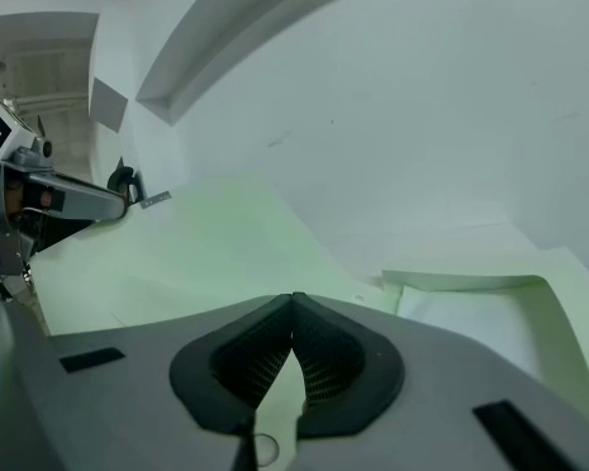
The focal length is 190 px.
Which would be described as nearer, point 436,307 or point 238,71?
point 436,307

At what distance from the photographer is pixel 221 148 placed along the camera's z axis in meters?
0.60

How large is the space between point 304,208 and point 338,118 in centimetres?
24.6

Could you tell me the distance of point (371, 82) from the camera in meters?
0.30

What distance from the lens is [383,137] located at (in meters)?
0.34

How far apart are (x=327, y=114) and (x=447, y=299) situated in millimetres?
412

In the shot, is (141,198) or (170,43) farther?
(141,198)

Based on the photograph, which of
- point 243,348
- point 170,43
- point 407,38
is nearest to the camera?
point 243,348

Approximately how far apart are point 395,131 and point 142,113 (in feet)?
3.24

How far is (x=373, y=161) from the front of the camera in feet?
1.22

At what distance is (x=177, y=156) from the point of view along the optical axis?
765mm

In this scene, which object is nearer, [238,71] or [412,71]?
[412,71]

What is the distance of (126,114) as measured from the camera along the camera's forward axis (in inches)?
23.61

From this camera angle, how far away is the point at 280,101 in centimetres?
41.8

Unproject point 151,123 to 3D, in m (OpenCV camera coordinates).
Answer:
(-0.652, -0.479, 0.644)

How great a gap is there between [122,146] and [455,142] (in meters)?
1.35

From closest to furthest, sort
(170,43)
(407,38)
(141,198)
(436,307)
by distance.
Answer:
(436,307) < (407,38) < (170,43) < (141,198)

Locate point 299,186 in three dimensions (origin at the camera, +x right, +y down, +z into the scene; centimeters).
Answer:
(1.4, -12.9, 49.7)

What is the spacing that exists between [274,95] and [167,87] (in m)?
0.59

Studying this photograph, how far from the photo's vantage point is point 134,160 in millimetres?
659

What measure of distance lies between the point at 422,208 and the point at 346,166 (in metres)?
0.19

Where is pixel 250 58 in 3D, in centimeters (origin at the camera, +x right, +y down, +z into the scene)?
(-12.9, -49.8, 39.8)

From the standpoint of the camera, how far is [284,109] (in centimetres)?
42.2
